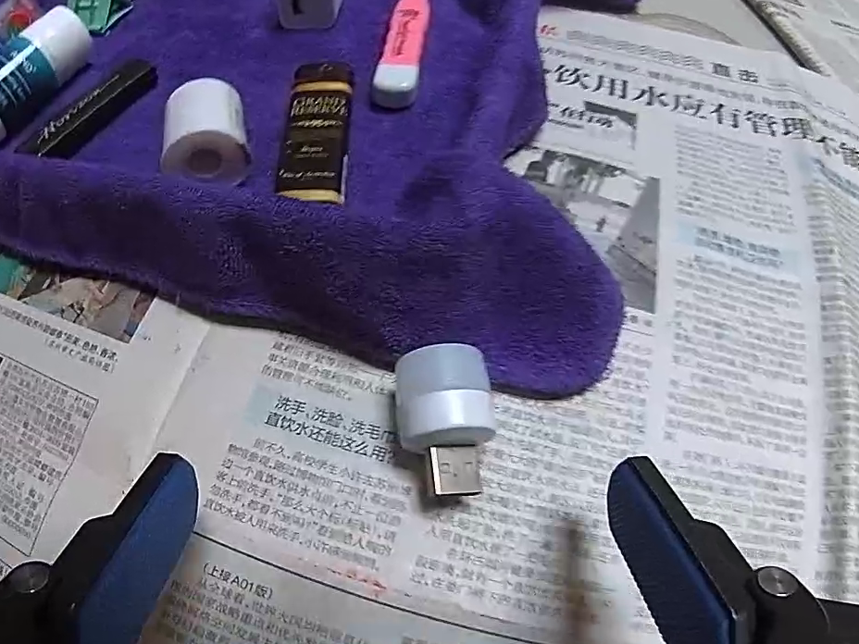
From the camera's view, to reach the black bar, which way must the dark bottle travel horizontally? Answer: Left
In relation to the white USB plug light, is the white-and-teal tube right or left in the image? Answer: Left
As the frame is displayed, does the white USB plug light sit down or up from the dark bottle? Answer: Down
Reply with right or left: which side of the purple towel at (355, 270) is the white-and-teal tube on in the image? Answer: Left
